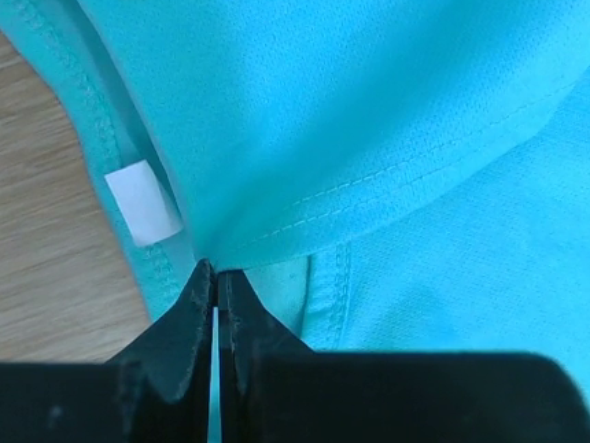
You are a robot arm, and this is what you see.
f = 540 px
Question: How wide does the white label measure (meters)?
Answer: 0.015 m

Question: How far does the camera sit from the white label?
[A] 0.306 m
[B] 0.169 m
Answer: [B] 0.169 m

Question: What's the end-to-end length of the white label?
[A] 0.014 m
[B] 0.025 m
[C] 0.007 m
[D] 0.047 m
Answer: [B] 0.025 m

Question: Depth to the cloth, please.
[A] 0.109 m
[B] 0.158 m
[C] 0.051 m
[D] 0.075 m
Answer: [B] 0.158 m

